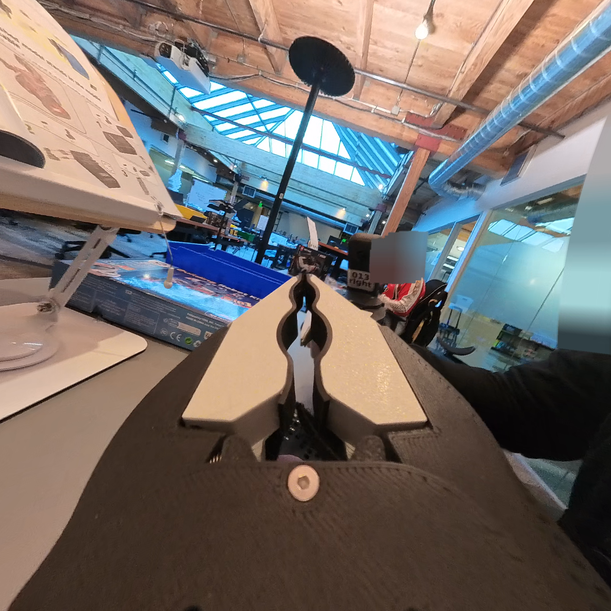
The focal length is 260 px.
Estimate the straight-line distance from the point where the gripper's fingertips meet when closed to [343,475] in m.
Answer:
0.11

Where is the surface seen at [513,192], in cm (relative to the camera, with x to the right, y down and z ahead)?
(274.1, -148.7, 337.9)

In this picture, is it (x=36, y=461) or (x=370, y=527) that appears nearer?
(x=370, y=527)

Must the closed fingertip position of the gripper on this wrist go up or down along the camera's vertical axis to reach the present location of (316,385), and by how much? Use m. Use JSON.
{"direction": "down", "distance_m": 0.038}

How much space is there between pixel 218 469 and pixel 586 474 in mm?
437

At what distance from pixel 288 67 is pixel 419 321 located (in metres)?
4.22

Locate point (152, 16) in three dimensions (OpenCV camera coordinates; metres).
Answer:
(-2.352, -4.456, 3.951)

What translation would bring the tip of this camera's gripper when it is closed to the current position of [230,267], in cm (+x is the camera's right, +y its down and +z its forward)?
(-16.8, -7.0, 42.1)

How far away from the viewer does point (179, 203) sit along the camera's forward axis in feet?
12.01

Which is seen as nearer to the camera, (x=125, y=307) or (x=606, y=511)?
(x=606, y=511)

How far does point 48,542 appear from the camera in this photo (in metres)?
0.14

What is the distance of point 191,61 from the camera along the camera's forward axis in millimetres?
3534

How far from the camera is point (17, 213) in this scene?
327.8 cm

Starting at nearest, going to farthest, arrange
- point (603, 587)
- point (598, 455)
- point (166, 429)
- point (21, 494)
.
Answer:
1. point (166, 429)
2. point (21, 494)
3. point (603, 587)
4. point (598, 455)

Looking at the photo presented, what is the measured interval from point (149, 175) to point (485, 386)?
57.1cm

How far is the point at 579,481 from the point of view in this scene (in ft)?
0.97

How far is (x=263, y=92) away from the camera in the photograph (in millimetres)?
4006

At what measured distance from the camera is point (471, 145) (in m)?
2.89

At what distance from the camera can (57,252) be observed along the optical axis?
2583 mm

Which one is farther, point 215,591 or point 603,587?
point 603,587

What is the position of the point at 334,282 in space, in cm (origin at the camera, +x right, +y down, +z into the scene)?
(27.5, -22.3, 244.7)

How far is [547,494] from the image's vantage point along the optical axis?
1.71 metres

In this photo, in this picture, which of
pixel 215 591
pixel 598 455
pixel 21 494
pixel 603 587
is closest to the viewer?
pixel 215 591

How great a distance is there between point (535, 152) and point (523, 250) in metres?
1.24

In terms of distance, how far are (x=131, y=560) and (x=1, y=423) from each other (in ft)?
0.82

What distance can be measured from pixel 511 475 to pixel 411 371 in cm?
3.0

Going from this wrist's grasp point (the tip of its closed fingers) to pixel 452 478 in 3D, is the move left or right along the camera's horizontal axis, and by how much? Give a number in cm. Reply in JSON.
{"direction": "right", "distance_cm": 3.0}
